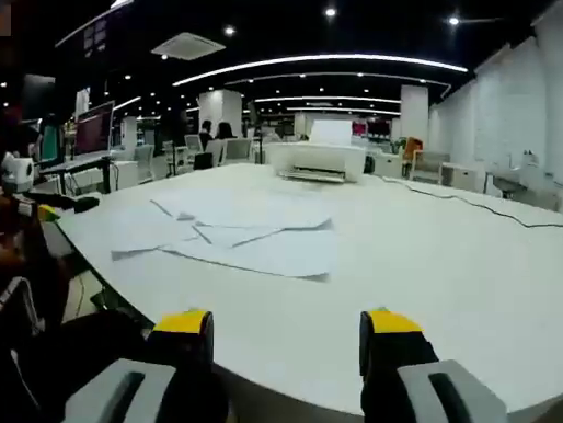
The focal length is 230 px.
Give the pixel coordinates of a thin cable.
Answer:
(487, 208)

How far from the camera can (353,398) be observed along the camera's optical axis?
12.5 cm

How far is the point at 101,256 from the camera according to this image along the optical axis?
30.0 centimetres

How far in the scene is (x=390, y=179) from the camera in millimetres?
1047

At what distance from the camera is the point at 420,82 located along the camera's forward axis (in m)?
4.301

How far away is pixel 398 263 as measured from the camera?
315mm

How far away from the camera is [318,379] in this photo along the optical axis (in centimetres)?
14.6

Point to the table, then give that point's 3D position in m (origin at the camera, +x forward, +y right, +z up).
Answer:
[460,272], at (0.271, 0.279, -0.096)

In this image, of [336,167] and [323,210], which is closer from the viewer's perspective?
[323,210]

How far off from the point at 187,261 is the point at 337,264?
220 millimetres

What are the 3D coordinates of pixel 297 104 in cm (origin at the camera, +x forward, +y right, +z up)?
(536.8, 39.2, 269.1)

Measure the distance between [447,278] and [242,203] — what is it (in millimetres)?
502

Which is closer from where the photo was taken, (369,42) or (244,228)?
(244,228)

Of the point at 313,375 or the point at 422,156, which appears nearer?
the point at 313,375

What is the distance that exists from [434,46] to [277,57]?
9.900 feet

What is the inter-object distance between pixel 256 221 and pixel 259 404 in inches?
14.56

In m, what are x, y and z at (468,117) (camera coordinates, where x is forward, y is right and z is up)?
(3.172, 3.704, 1.860)

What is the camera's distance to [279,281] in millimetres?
282

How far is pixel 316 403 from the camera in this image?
0.124 metres

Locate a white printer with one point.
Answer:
(314,161)
